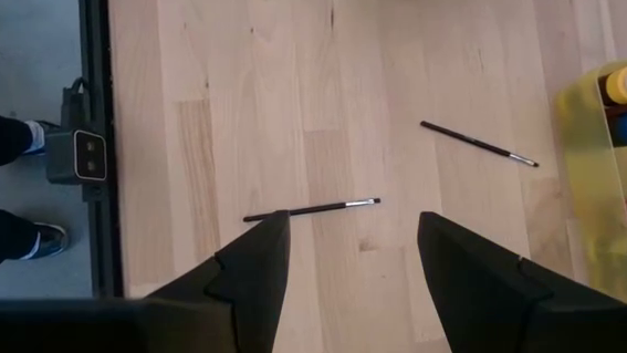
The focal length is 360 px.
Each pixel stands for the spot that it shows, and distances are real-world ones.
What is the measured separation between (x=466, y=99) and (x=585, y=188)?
156mm

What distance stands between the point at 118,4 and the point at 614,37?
0.56 meters

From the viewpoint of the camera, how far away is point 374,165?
381mm

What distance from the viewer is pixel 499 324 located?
6.6 centimetres

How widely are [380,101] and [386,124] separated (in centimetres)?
2.6

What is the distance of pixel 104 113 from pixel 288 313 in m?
0.27

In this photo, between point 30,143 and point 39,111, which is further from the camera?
point 39,111

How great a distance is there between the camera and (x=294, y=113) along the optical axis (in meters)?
0.38

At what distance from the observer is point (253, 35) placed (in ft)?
1.25

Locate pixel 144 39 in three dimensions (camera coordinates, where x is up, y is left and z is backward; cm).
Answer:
(14.4, 17.7, -37.5)

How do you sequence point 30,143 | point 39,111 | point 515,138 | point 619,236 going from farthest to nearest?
1. point 39,111
2. point 30,143
3. point 515,138
4. point 619,236

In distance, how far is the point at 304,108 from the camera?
38.0 cm

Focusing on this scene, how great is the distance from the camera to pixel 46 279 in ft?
3.77

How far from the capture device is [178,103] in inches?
14.71

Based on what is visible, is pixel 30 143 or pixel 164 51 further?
pixel 30 143

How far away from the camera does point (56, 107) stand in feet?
3.86

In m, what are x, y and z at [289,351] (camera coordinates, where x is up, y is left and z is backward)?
(-0.176, 0.024, -0.367)

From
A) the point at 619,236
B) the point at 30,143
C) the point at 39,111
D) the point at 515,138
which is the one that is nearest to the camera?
the point at 619,236

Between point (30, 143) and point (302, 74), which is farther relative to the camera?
point (30, 143)

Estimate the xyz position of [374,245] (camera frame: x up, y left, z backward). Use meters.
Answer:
(-0.072, -0.064, -0.377)

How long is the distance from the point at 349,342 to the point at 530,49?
1.254 ft

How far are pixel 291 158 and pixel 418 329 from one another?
0.22 metres

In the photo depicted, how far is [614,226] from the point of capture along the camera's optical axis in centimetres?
33.9
